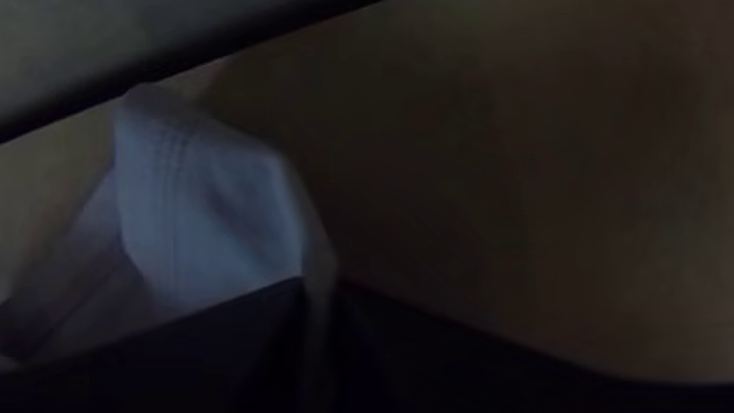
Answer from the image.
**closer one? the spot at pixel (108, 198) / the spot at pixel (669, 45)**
spot at pixel (669, 45)

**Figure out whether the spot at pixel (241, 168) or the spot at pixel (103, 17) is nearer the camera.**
spot at pixel (241, 168)

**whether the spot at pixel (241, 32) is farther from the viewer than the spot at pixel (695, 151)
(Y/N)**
Y

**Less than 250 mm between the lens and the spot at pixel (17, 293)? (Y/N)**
Y

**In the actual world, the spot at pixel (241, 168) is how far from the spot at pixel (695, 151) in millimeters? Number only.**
89

